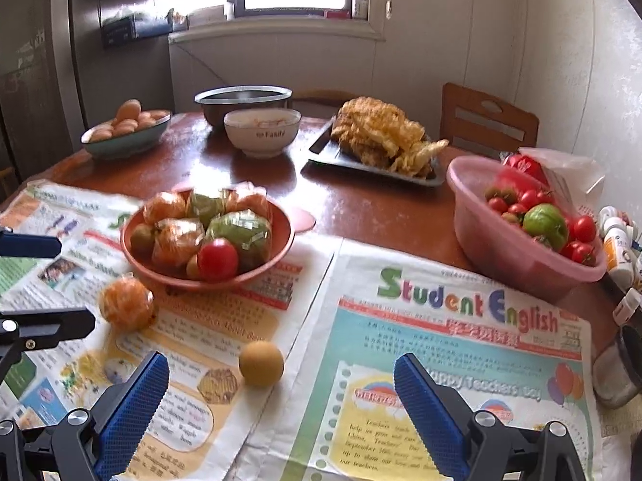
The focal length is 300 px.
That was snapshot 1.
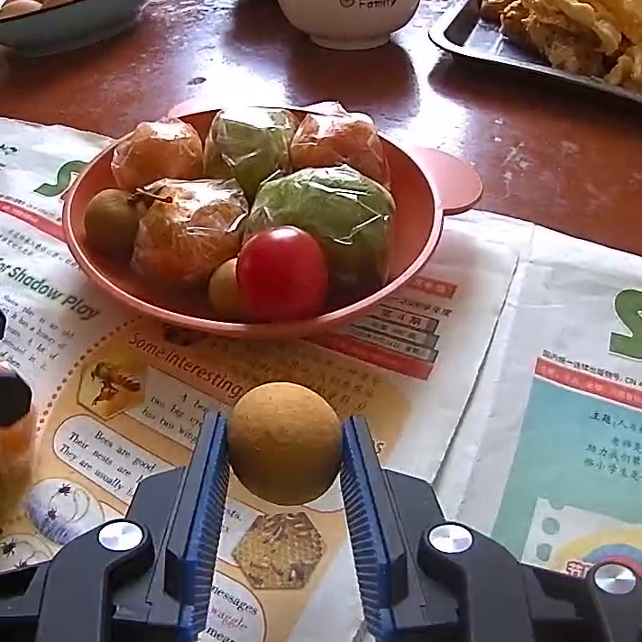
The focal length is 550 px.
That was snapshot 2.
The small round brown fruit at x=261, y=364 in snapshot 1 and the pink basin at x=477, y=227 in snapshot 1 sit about 21.7 cm from each other.
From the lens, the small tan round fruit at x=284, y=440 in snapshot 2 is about 11.0 cm away.
